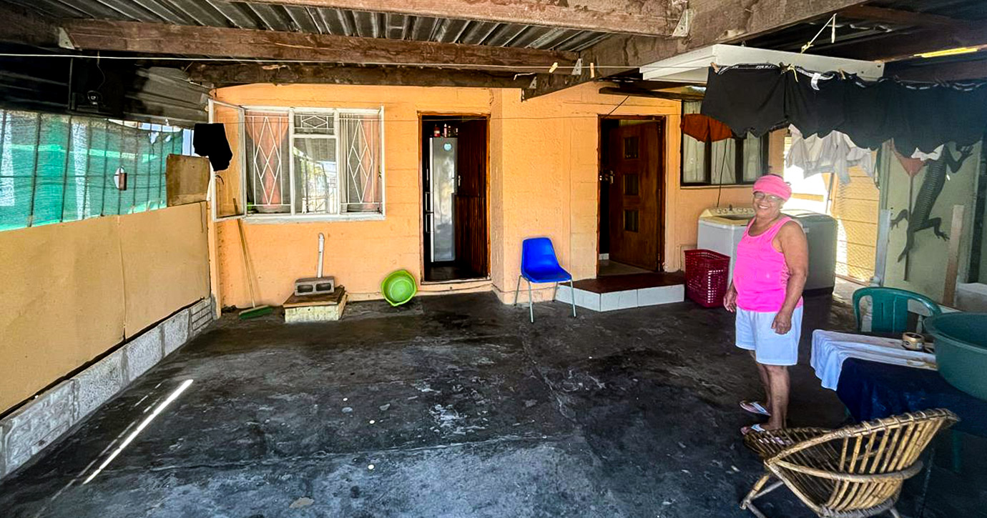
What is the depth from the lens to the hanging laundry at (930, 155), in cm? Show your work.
Edges: (909, 156), (942, 150)
Physical span across the view ≈ 23.3 cm
Span in the image = √((942 - 909)² + (156 - 150)²) = 34 px
Focal length ≈ 520 px
Distance from the camera = focal length × physical span / span in the image = 520 × 23.3 / 34 = 356.4 cm
